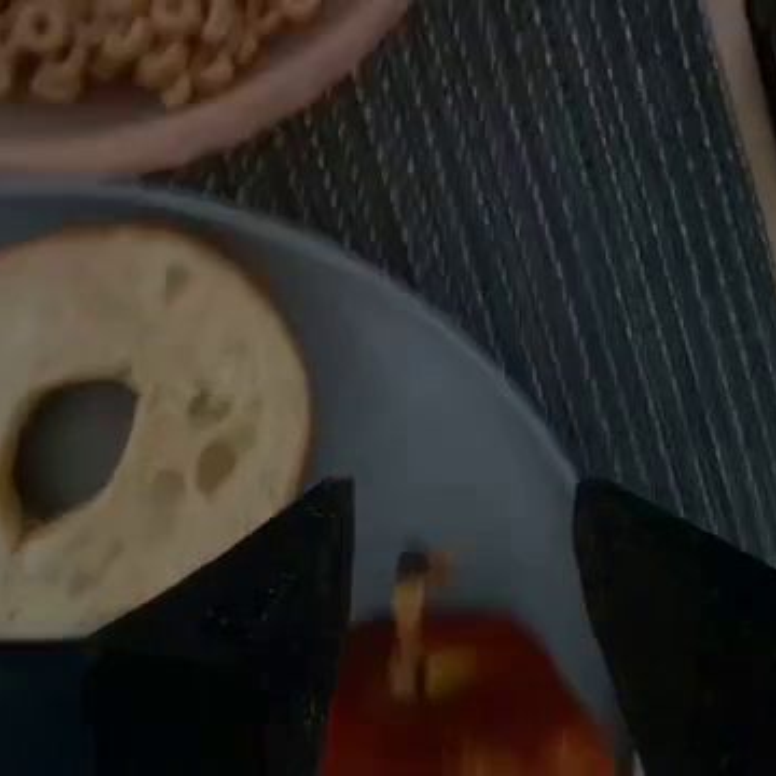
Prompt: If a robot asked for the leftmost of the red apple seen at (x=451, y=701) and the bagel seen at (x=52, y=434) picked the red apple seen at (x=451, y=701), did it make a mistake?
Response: Yes

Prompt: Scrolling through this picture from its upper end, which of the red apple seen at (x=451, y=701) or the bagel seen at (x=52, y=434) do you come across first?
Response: The bagel

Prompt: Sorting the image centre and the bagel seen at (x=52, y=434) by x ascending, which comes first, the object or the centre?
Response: The object

